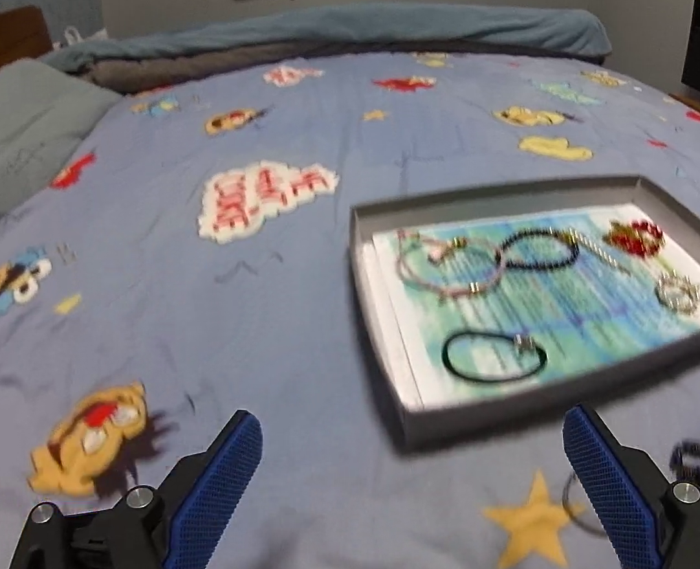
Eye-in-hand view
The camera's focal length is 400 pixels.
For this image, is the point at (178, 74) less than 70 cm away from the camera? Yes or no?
No
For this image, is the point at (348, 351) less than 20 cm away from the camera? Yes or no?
No
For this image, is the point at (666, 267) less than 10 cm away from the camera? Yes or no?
No
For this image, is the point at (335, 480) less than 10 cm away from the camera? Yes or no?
No
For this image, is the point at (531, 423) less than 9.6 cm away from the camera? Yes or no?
No
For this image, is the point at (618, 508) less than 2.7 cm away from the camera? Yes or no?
No
